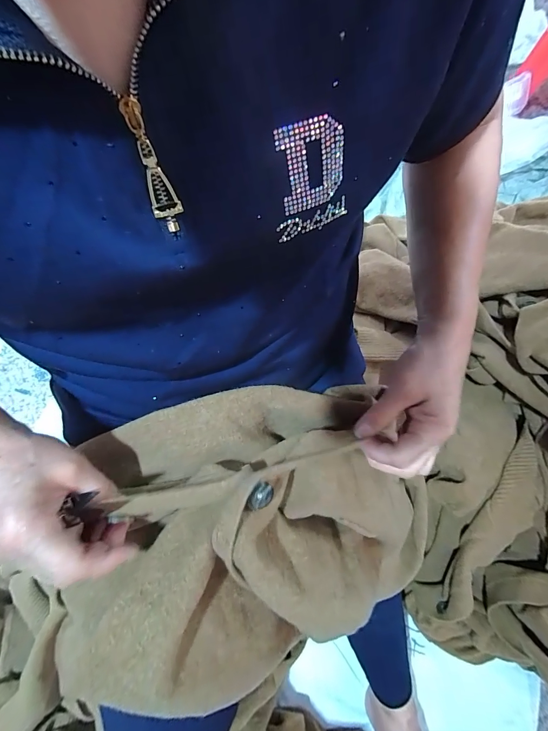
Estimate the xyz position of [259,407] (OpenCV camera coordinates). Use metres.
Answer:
(-0.013, 0.039, 0.305)

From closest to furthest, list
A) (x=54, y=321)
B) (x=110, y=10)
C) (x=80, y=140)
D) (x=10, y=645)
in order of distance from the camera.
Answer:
1. (x=110, y=10)
2. (x=80, y=140)
3. (x=54, y=321)
4. (x=10, y=645)

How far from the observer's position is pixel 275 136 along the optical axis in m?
0.15

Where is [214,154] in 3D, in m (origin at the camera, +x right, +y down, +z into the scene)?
(-0.027, -0.097, 0.150)

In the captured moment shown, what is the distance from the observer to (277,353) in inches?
11.57

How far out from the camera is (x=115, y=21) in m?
0.12

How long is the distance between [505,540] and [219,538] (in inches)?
20.88

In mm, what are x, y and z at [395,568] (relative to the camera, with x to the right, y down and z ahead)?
(176, 294, 470)

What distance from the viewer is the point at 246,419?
301 millimetres

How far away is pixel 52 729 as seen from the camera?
50.8 centimetres

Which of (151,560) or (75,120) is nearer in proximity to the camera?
(75,120)

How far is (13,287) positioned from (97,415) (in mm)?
177

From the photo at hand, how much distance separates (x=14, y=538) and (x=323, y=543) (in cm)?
23.8

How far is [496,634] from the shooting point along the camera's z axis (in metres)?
0.57

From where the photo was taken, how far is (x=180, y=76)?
0.424ft

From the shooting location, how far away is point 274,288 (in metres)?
0.22

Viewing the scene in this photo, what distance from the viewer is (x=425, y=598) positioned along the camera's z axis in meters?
0.56

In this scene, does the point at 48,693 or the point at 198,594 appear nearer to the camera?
the point at 198,594

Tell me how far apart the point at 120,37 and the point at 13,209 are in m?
0.08

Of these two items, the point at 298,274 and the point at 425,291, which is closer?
the point at 298,274

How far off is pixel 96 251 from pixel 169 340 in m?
0.08

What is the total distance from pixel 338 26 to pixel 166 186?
98mm

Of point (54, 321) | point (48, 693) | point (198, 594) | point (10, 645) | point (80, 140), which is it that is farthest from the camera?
point (10, 645)
